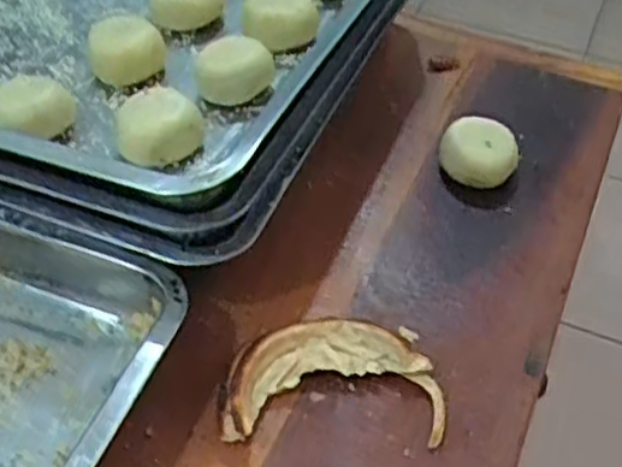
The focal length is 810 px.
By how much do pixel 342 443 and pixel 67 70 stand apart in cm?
31.3

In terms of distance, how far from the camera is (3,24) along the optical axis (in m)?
0.589

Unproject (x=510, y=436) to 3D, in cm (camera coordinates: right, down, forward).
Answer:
(10.9, 11.1, 44.7)

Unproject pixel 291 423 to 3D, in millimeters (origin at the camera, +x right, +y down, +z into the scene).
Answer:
(-11, 104, 443)

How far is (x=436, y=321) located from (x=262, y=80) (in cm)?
19.1

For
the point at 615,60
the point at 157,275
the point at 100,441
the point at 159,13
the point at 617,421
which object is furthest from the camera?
the point at 615,60

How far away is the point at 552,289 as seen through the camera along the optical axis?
51.3 centimetres

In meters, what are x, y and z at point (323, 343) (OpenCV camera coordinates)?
(0.007, 0.063, 0.463)

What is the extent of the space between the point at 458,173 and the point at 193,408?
26.0 centimetres

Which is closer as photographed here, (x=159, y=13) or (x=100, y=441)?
(x=100, y=441)

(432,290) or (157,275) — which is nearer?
(157,275)

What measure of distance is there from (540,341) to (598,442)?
34.22 inches

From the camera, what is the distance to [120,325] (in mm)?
463

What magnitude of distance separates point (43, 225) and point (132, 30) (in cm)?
15.2

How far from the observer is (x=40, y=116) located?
0.479 metres

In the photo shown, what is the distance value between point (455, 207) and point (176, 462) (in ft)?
0.872

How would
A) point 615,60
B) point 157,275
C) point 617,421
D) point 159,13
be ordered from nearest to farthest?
point 157,275 < point 159,13 < point 617,421 < point 615,60

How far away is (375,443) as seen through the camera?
0.434 metres

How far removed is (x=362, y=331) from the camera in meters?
0.468

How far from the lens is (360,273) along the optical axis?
52.0 centimetres

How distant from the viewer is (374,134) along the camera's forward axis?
0.611 meters

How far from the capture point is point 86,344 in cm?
45.9

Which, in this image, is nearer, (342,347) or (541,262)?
(342,347)
